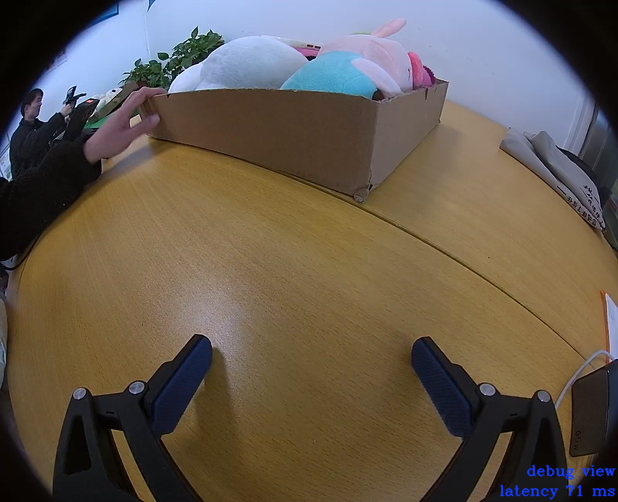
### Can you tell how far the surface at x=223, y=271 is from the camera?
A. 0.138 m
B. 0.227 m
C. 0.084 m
A

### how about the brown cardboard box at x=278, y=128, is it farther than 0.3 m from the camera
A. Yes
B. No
B

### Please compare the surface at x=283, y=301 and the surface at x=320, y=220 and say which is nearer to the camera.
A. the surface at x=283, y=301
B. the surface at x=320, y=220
A

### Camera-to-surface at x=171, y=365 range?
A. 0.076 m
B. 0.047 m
A

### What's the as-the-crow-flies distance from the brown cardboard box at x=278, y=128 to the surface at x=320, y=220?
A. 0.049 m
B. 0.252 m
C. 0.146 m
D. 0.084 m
D

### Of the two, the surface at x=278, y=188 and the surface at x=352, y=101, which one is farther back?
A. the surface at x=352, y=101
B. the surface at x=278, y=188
B

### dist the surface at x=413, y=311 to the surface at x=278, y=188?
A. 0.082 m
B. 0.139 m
B

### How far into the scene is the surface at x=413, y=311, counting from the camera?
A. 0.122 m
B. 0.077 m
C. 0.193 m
A

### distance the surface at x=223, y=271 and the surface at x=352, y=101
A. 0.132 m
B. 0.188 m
A

